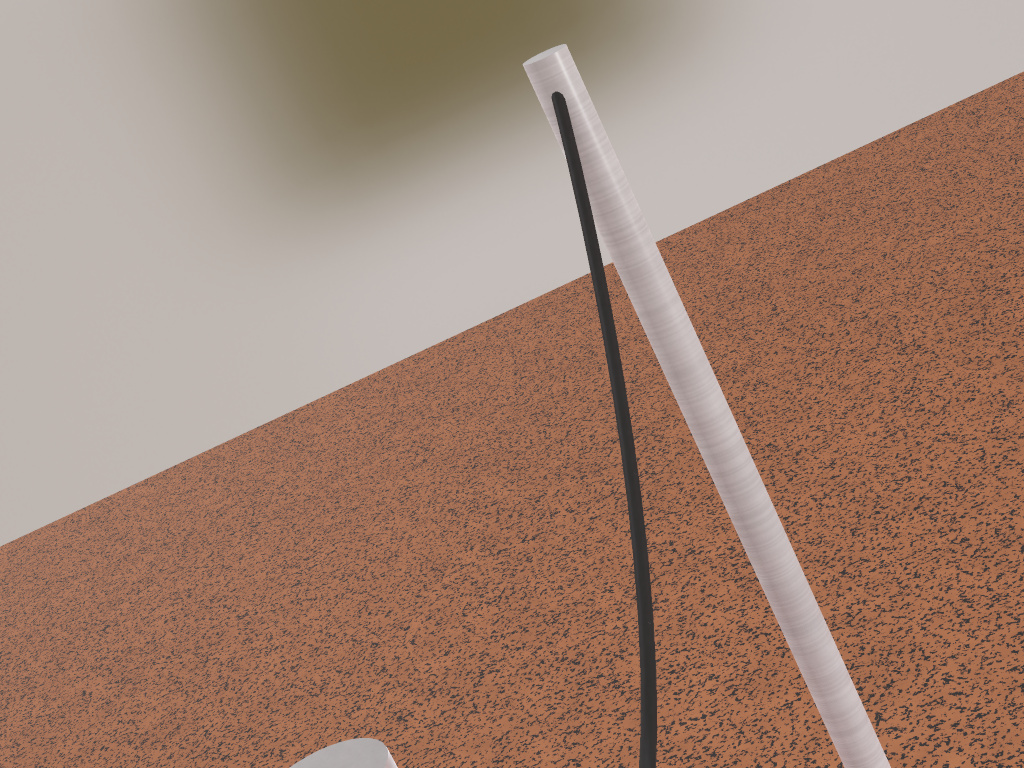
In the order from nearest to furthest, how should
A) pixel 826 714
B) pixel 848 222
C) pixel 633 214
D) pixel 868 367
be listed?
pixel 633 214
pixel 826 714
pixel 868 367
pixel 848 222

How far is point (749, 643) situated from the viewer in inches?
104.13

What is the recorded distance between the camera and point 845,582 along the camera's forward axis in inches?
105.70

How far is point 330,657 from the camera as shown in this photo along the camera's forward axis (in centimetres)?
329.4

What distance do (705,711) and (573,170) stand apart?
1974 millimetres

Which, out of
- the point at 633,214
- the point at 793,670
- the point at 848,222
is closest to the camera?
the point at 633,214

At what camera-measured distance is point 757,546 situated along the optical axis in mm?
703

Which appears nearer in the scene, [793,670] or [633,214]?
[633,214]

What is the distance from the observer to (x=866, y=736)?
72.9 centimetres

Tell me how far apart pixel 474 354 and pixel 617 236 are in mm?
4056

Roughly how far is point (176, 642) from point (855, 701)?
314.0cm

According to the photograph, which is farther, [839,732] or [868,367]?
[868,367]

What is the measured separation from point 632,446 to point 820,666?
183mm

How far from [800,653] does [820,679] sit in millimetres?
14

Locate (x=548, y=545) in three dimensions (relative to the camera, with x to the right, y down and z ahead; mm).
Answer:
(67, 296, 3320)

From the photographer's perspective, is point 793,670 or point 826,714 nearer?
point 826,714

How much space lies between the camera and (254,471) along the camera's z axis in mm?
4632

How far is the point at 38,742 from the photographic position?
3.556 metres

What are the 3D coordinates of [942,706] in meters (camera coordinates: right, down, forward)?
(0.540, 0.404, 2.274)

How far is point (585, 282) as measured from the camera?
4.882 metres

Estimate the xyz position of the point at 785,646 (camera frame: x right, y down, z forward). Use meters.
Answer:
(0.390, 0.375, 2.590)

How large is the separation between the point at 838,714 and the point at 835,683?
0.045 ft

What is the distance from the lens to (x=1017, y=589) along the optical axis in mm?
2451
